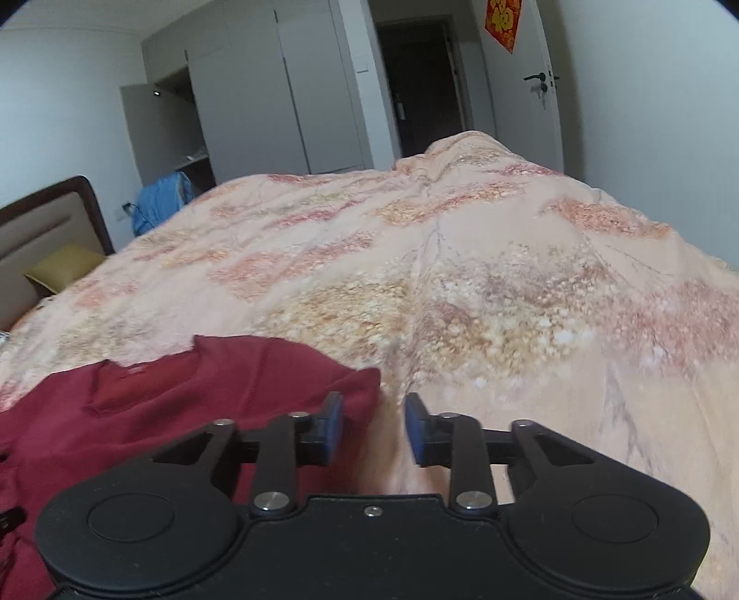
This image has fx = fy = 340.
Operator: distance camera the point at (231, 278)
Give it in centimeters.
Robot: 48.9 centimeters
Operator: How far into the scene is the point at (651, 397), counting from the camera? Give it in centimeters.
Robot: 15.1 centimeters
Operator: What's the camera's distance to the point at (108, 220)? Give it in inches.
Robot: 73.5 inches
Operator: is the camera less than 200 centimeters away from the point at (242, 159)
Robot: no
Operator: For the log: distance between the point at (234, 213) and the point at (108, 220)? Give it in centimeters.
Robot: 163.6 centimeters
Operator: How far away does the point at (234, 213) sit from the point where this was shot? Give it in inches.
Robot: 43.8 inches
